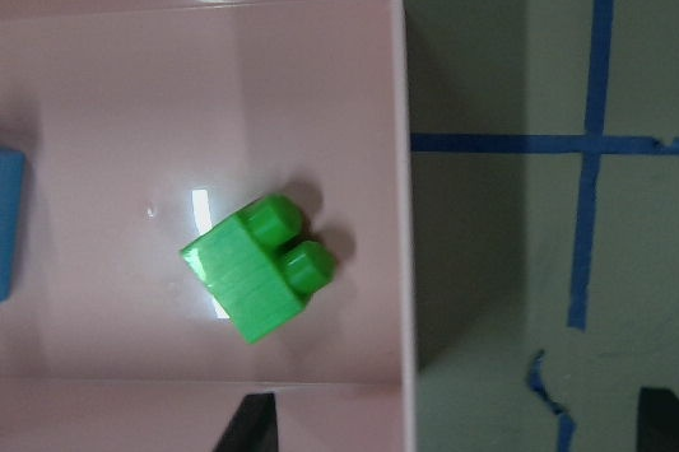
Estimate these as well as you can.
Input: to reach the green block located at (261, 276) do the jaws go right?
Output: No.
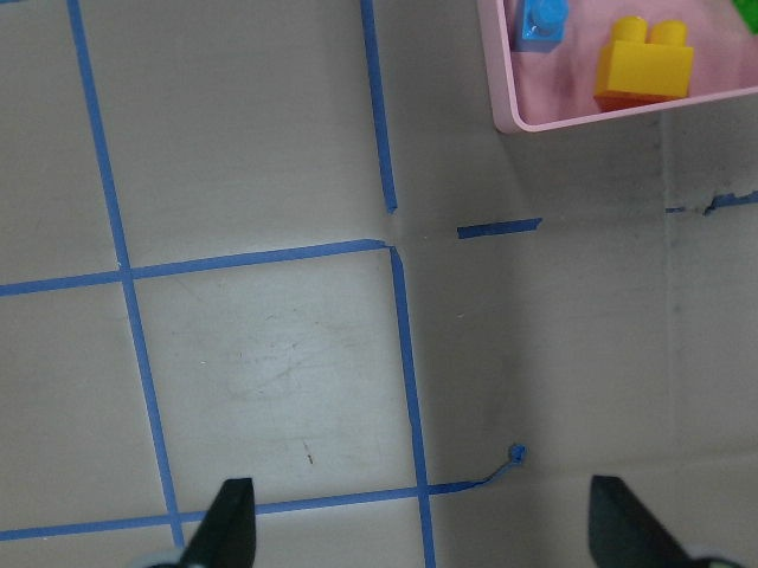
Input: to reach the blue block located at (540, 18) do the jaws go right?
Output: Yes.
